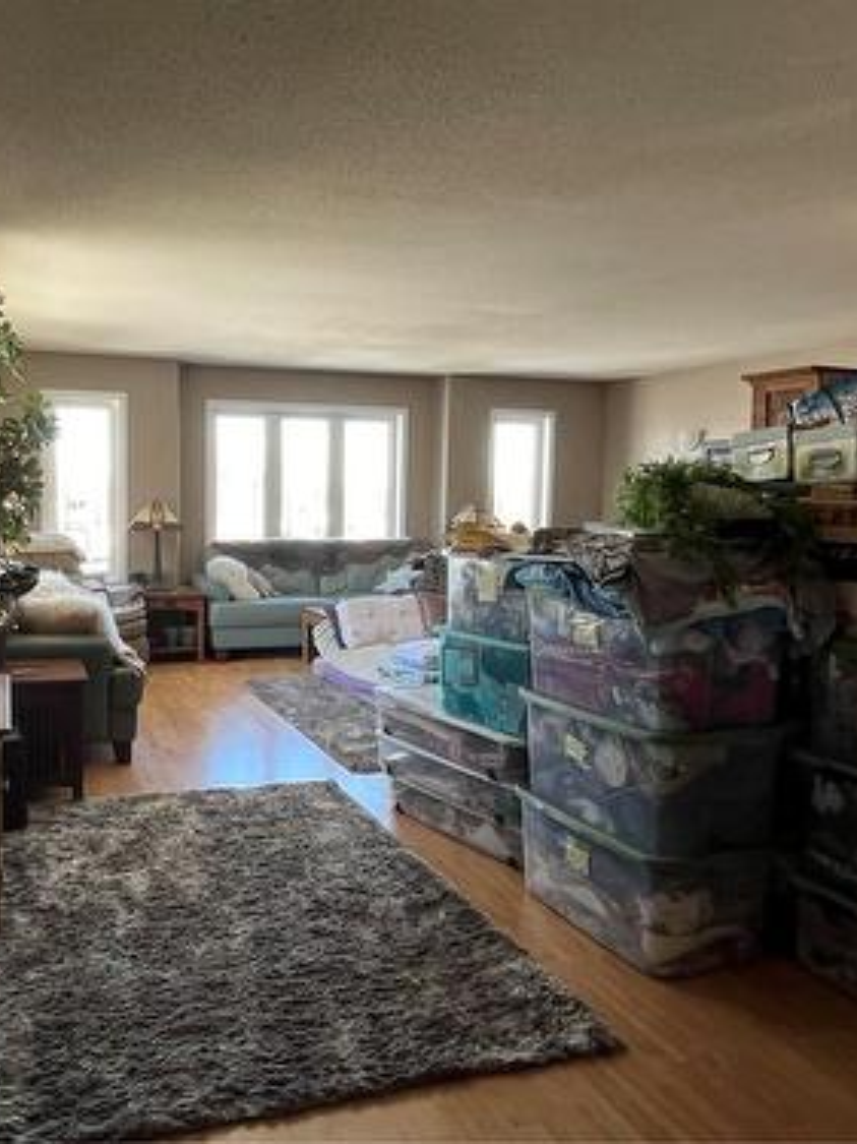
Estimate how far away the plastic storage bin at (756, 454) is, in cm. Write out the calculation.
Opposite edges: (730, 454), (791, 454)
True span ≈ 19.5 cm
Span in the image = 791 - 730 = 61 px
Focal length ≈ 930 px
Depth = focal length · true span / span in the image = 930 · 19.5 / 61 = 297.3 cm
